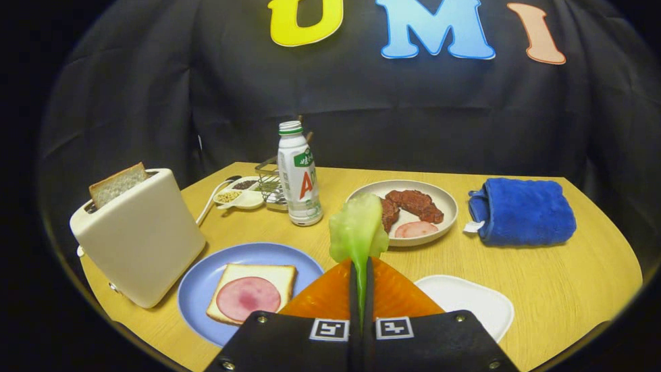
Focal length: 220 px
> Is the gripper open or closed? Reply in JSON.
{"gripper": "closed"}
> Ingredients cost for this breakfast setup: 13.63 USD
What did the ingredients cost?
13.63 USD
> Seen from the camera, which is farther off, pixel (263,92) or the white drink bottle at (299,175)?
pixel (263,92)
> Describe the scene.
A gripper holds a piece of green leafy vegetable over a light wooden table set with food. Around it are a cream toaster with bread in it, a blue plate with ham on bread, a white bottle, a bowl of meat, an empty white dish and a blue cloth. A black curtain with large coloured letters hangs behind.
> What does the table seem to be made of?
It seems to be made of light wood.
